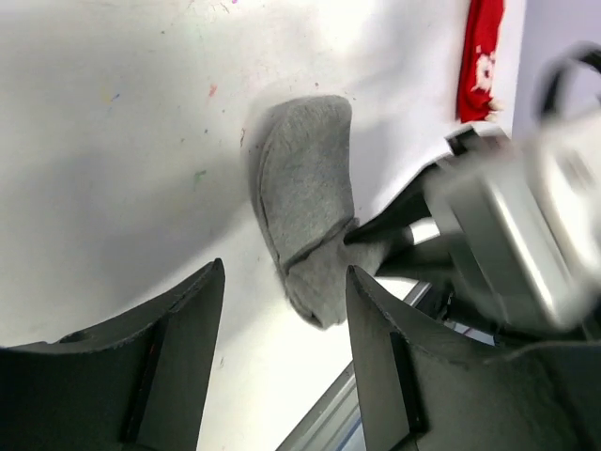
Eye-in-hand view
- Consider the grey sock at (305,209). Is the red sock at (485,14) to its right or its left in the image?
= right
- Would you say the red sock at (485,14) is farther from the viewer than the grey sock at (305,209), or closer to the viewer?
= farther
